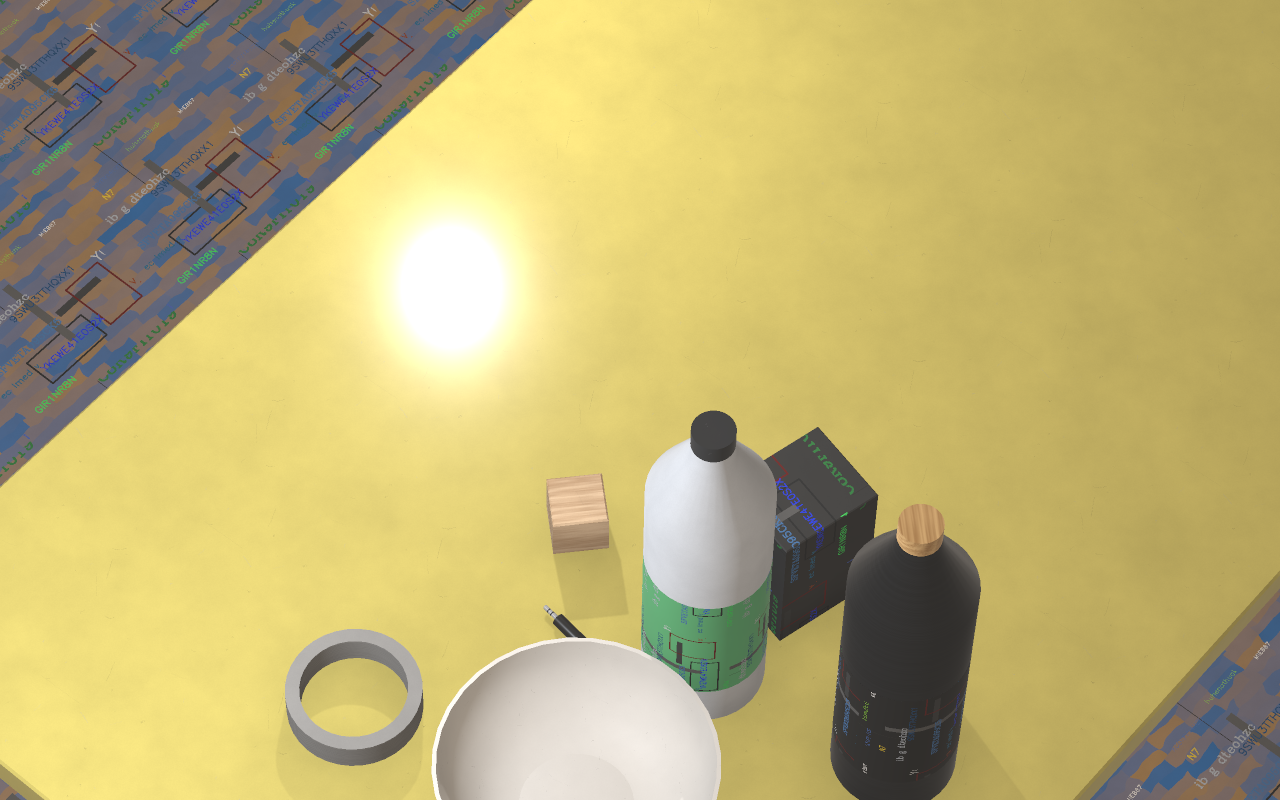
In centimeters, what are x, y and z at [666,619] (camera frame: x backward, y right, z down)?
(-309.5, 1.8, 14.9)

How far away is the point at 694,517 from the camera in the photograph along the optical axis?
298.8cm

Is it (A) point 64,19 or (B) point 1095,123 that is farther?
(A) point 64,19

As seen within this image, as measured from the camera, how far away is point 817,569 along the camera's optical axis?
317.8 cm

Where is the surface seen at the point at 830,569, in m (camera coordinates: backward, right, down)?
(-3.192, 0.133, 0.119)

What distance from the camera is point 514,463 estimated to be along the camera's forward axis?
3.306m

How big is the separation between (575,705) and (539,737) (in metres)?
0.034

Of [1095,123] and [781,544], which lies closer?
[781,544]

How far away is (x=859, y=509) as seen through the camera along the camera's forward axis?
314.8 centimetres

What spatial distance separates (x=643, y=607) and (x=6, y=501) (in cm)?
48.9

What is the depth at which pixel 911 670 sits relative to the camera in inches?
117.77

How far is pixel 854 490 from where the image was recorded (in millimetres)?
3151

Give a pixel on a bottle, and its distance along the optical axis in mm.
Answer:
[904, 661], 2982 mm

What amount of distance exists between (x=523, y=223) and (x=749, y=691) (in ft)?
1.443

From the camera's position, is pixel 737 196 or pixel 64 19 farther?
pixel 64 19

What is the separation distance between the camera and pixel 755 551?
9.915 feet

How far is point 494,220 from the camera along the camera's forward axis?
3.421 m

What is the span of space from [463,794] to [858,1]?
2.509 ft
